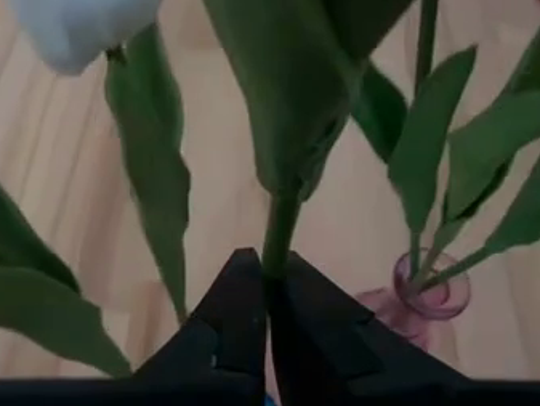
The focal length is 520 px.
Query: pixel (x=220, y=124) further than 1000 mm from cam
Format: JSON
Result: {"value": false}
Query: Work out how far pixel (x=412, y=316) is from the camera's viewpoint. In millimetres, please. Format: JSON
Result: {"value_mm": 254}
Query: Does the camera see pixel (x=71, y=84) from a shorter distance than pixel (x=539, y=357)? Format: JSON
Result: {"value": false}
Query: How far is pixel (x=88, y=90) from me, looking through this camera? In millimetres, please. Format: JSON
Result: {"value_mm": 475}
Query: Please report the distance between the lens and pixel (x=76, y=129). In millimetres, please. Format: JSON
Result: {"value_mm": 452}
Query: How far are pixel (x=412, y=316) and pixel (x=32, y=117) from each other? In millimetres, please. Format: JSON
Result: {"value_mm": 371}
